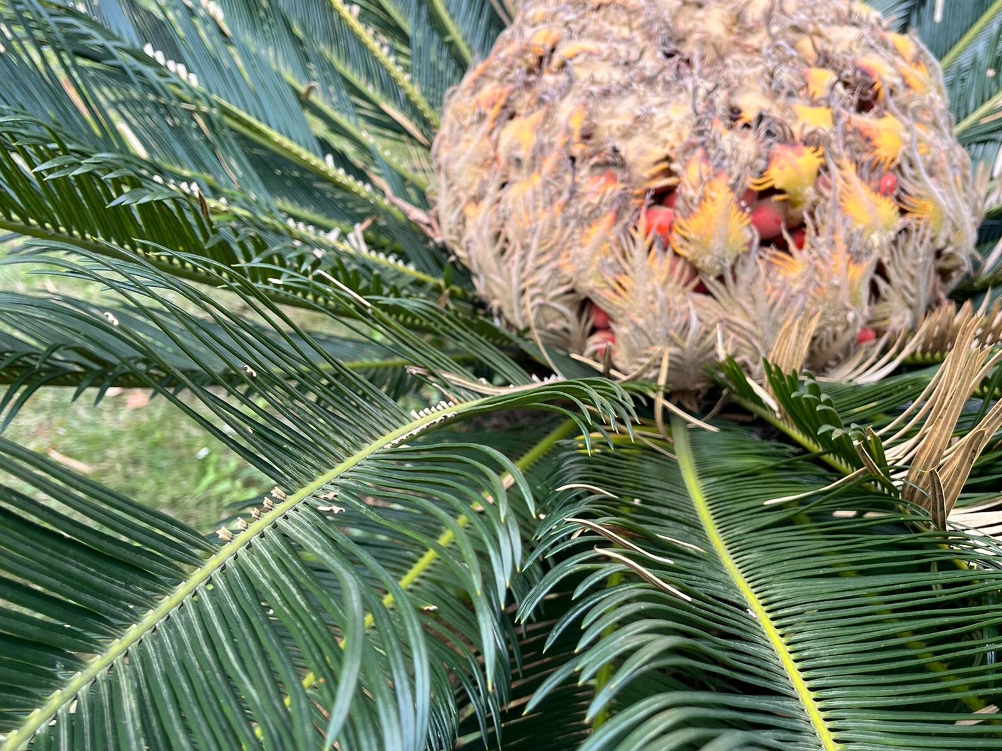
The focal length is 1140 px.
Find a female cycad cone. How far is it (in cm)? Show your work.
Pixel: (703, 173)
Endpoints: (433, 159), (968, 183)
Size in pixels = sqrt((968 - 433)^2 + (183 - 159)^2) = 536 px
Real size ≈ 35.0 cm
Distance from the camera = focal length * real size / size in pixels = 1140 * 35.0 / 536 = 74.4 cm
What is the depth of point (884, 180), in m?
0.742
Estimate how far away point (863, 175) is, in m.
0.739
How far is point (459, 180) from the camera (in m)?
0.820
